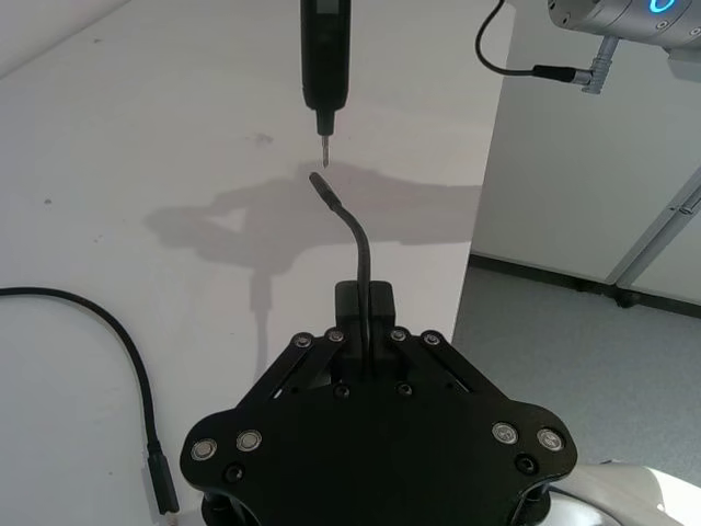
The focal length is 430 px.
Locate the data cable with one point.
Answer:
(357, 236)

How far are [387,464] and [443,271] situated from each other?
0.293 meters

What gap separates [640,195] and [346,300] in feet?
4.032

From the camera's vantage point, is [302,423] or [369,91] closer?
[302,423]

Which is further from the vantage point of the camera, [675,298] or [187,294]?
[675,298]

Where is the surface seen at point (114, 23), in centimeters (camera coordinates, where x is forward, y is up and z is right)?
(63.1, 35.7, -34.8)

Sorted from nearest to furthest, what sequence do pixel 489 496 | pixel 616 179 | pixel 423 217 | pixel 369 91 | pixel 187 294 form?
pixel 489 496, pixel 187 294, pixel 423 217, pixel 369 91, pixel 616 179

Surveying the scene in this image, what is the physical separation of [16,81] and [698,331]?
72.96 inches

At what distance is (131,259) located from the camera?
0.331 meters

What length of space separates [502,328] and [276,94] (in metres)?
1.014

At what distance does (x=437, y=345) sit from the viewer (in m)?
0.149

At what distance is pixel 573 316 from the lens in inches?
54.59

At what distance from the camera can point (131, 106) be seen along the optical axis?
488 millimetres

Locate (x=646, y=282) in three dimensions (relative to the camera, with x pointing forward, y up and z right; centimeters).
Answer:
(130.4, -5.3, 90.9)

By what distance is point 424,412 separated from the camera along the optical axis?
0.113 m

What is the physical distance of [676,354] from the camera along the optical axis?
1.339m

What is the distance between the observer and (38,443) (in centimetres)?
23.0

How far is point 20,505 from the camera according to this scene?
8.23 inches
